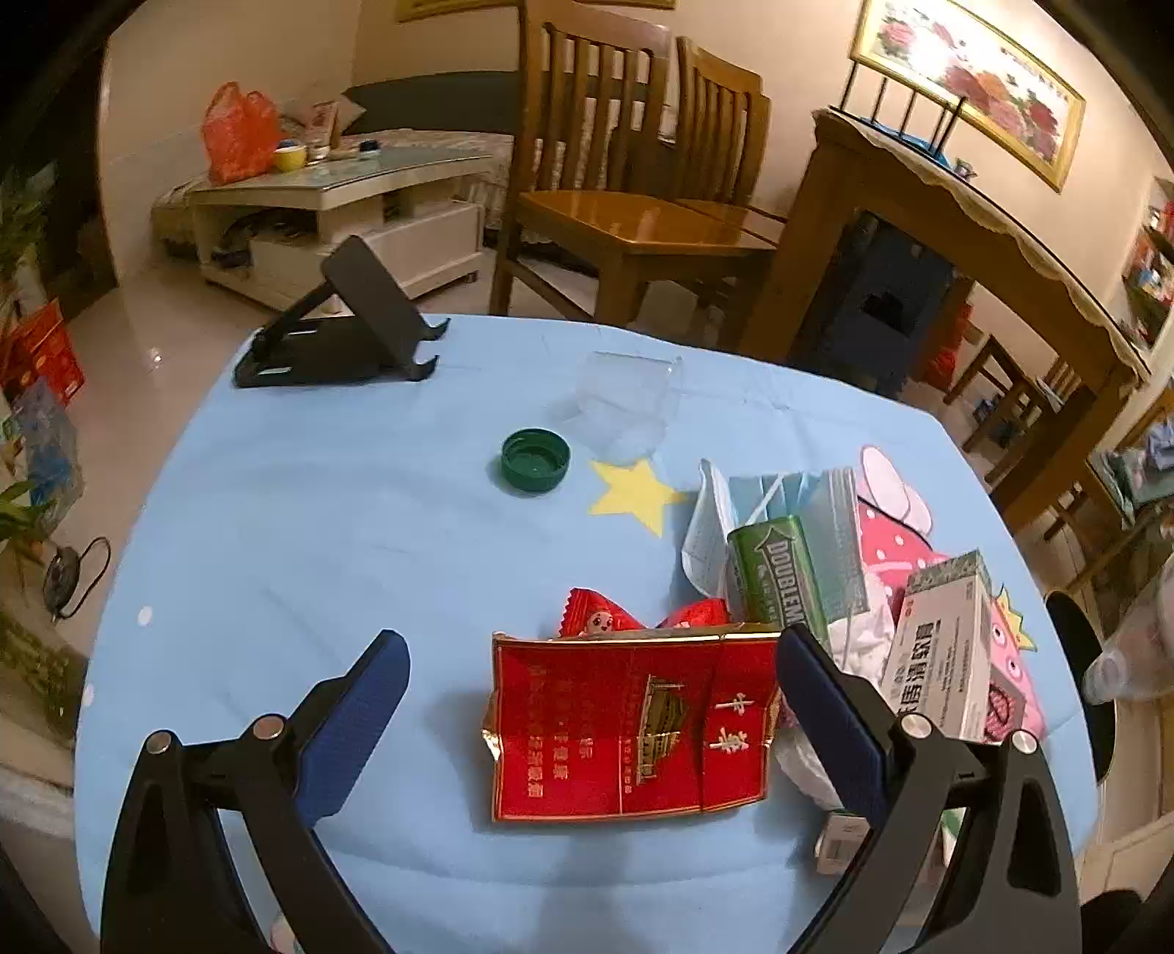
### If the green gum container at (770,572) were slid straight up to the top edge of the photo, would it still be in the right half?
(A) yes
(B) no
(A)

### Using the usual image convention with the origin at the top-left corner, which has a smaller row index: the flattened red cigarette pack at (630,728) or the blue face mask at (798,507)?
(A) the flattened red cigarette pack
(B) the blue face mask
(B)

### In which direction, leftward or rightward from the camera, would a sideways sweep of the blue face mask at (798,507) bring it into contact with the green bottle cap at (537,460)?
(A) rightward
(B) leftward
(B)

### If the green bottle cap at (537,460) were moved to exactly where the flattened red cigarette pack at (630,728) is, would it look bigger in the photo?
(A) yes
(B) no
(A)

